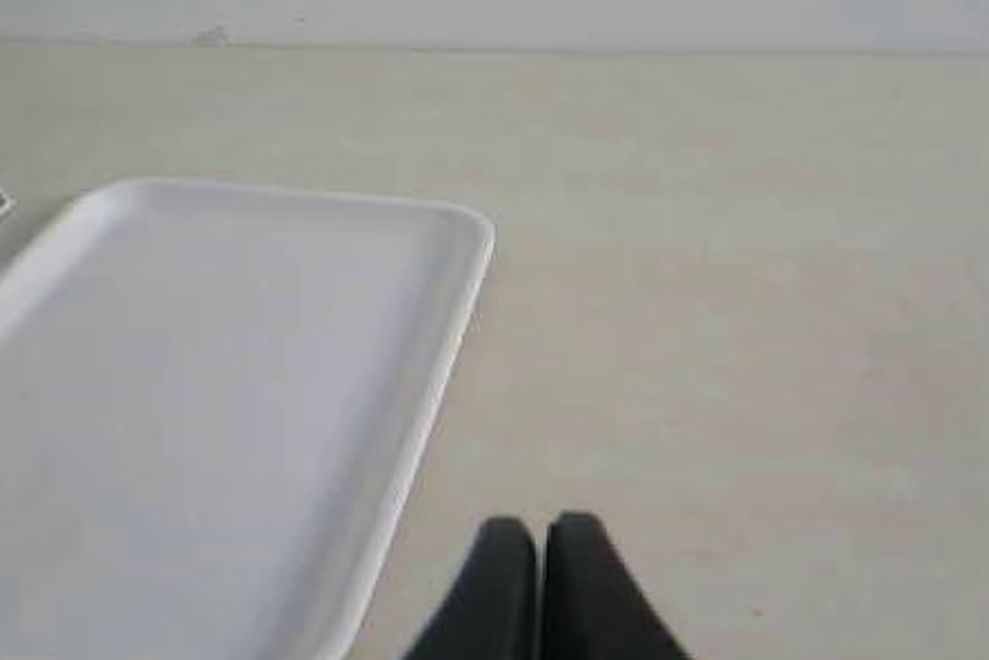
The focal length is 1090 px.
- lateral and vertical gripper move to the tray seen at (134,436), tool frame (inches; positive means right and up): [-5.6, -4.1]
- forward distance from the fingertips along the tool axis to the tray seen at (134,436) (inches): 9.5
